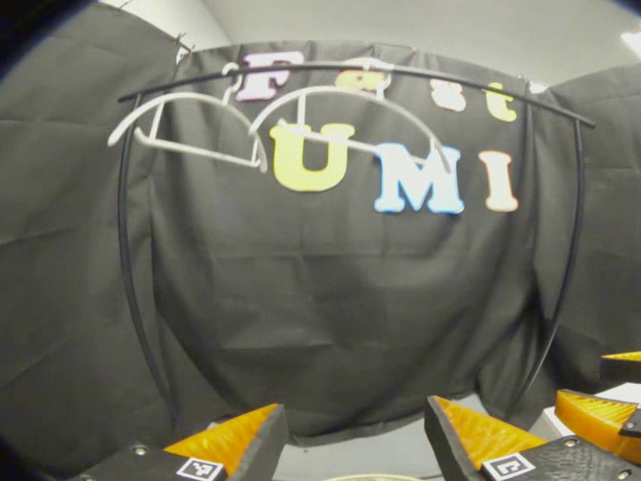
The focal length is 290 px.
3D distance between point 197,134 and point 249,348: 102.2 centimetres
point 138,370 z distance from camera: 81.3 centimetres
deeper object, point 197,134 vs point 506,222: Point 197,134
